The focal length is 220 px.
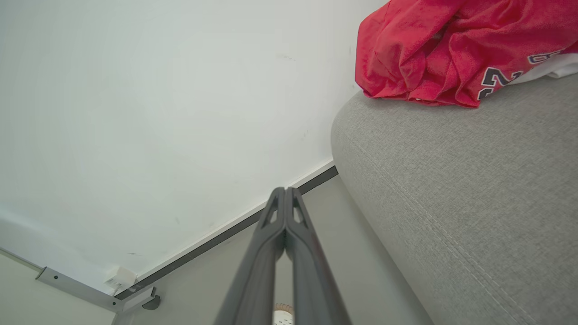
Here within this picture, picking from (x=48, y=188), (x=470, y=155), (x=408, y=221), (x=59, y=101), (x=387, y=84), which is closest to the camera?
(x=470, y=155)

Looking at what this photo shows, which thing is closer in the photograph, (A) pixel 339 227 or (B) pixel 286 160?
(A) pixel 339 227

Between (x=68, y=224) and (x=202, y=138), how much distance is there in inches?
24.09

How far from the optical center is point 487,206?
172 mm

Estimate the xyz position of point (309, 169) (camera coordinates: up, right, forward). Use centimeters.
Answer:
(3.5, 8.2, 79.1)

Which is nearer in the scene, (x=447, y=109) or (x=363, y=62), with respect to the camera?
(x=447, y=109)

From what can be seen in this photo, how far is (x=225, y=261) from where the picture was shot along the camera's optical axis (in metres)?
0.83

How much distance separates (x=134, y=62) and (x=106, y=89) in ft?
0.35

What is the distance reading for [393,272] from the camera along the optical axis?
490mm

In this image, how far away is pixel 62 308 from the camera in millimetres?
693

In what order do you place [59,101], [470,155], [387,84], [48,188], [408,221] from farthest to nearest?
[48,188] → [59,101] → [387,84] → [408,221] → [470,155]

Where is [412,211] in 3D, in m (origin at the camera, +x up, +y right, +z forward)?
(-0.034, 0.131, 0.230)

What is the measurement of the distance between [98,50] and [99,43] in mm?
18

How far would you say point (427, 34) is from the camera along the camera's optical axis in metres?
0.22

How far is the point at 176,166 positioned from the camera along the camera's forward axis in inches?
27.96

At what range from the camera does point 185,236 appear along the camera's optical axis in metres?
0.88

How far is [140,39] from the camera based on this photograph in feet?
1.69

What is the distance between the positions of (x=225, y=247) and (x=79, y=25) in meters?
0.78

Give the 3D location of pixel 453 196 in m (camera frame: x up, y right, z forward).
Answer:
(-0.016, 0.151, 0.196)

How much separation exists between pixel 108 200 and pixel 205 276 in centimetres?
43.1

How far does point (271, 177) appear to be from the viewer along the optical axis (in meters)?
0.79

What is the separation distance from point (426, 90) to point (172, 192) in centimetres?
76.7

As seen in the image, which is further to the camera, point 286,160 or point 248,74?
point 286,160
